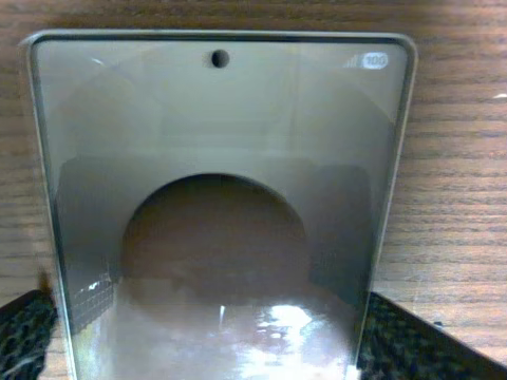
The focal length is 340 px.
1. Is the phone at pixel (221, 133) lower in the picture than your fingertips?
No.
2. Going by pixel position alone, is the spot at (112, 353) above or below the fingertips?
The spot at (112, 353) appears below the fingertips in the picture.
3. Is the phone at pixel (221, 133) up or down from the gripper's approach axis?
You'd move up.
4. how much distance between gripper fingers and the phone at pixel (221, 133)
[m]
I estimate 0.050 m.
